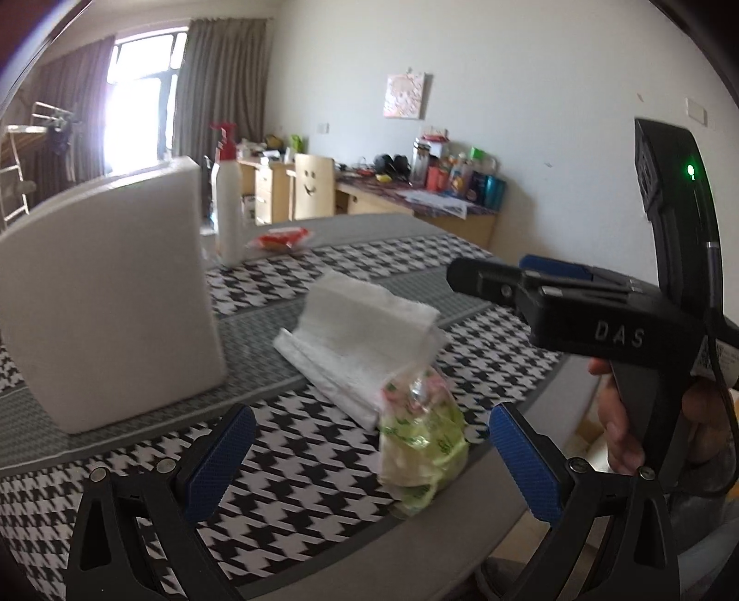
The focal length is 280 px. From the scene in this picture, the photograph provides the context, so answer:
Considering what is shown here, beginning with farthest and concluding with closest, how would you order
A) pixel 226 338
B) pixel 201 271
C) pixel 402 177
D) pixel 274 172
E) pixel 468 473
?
pixel 274 172 → pixel 402 177 → pixel 226 338 → pixel 468 473 → pixel 201 271

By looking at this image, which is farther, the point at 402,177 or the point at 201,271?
the point at 402,177

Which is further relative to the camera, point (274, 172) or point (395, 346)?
point (274, 172)

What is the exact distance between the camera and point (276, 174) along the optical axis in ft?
5.158

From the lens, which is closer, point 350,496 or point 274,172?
point 350,496

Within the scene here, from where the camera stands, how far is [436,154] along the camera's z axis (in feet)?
3.877

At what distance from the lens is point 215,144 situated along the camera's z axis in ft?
8.520

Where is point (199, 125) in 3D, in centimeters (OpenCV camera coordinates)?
(-207.2, -235.3, 232.5)

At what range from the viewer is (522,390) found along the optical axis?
0.781 ft

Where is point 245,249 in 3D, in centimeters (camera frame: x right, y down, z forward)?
(-19.8, -11.4, 40.7)

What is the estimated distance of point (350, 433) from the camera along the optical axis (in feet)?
0.610

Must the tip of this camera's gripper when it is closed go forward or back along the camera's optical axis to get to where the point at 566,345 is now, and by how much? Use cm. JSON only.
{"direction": "back", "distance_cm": 5.7}

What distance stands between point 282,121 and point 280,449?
10.824 feet

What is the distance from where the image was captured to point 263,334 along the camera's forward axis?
25.7 cm

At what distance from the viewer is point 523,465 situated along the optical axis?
7.7cm

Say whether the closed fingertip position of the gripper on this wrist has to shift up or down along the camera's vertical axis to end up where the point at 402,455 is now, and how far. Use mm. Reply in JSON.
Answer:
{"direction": "down", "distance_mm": 43}

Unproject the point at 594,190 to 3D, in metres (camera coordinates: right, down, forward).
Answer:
(0.851, -0.504, 0.753)

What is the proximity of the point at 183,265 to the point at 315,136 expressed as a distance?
97.66 inches

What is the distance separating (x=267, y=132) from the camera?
9.029 ft

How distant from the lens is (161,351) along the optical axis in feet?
0.486

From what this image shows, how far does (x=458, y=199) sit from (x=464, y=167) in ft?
0.629

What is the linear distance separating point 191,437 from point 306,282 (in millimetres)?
233

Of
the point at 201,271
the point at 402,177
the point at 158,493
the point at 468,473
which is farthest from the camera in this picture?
the point at 402,177

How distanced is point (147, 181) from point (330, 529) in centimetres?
20.8

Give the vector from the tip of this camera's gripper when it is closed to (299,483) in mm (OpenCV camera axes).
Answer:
(-44, 64, 19)

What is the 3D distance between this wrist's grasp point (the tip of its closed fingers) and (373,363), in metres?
0.083

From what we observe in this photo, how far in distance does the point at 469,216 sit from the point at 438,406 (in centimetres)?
90.4
